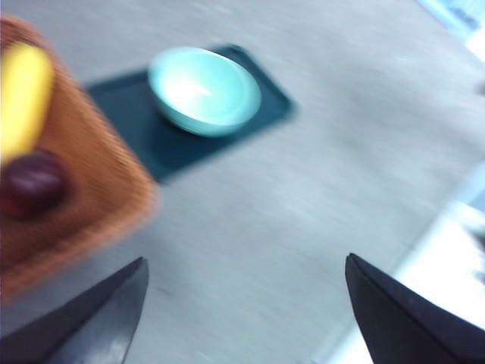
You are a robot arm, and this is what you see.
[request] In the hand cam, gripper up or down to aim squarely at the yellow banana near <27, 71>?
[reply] The answer is up.
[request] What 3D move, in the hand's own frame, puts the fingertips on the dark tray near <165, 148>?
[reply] Go 0.102 m to the left, 0.037 m down and 0.304 m forward.
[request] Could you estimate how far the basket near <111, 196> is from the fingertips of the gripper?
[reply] Close to 0.258 m.
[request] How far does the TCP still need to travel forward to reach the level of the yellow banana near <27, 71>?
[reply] 0.249 m along the approach axis.
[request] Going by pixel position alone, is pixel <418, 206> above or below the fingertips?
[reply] Pixel <418, 206> appears above the fingertips in the picture.
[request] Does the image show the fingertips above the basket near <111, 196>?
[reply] No.
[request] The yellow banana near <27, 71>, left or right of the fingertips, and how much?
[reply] Roughly 0.217 m to the left.
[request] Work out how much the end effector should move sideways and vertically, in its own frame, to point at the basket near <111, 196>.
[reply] The in-plane displacement from the gripper axis to the basket near <111, 196> amounts to 0.136 m to the left and 0.062 m down.
